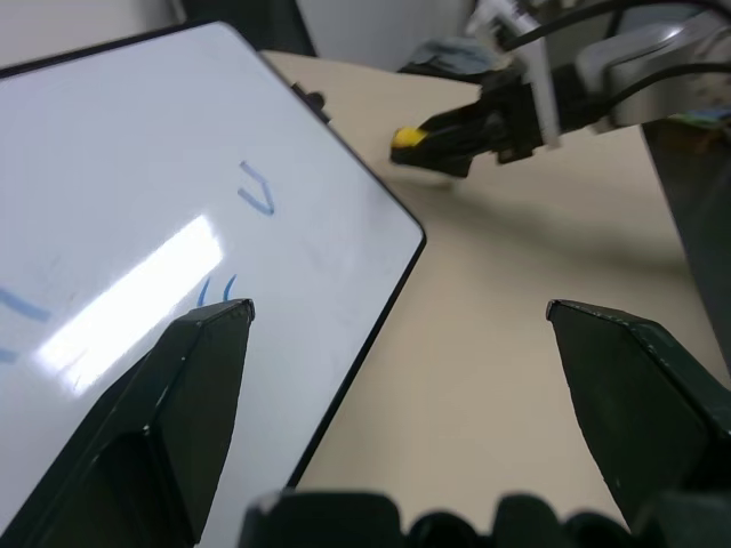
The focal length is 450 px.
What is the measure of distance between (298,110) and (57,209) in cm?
15.6

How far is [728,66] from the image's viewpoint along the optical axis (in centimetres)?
26.9

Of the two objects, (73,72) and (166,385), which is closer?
(166,385)

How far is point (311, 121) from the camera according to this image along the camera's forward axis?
28.1cm

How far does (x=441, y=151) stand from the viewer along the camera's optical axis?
14.18 inches

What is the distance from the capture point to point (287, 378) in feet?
0.64

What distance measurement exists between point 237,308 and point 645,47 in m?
0.32

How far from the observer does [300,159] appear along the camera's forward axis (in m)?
0.26

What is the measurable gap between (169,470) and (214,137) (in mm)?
197

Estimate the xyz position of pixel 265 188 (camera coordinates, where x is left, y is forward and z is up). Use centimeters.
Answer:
(5.1, 23.4, 4.6)

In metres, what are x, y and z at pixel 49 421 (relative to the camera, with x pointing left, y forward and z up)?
(0.097, 0.137, -0.045)

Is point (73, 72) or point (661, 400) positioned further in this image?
point (73, 72)

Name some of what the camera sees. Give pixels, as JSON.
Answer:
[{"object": "board", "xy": [137, 171]}]

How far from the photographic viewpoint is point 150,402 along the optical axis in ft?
0.20

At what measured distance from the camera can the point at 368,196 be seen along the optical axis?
0.938ft

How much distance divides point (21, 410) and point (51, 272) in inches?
1.85

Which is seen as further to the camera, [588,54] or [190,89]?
[588,54]

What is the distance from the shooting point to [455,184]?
17.62 inches
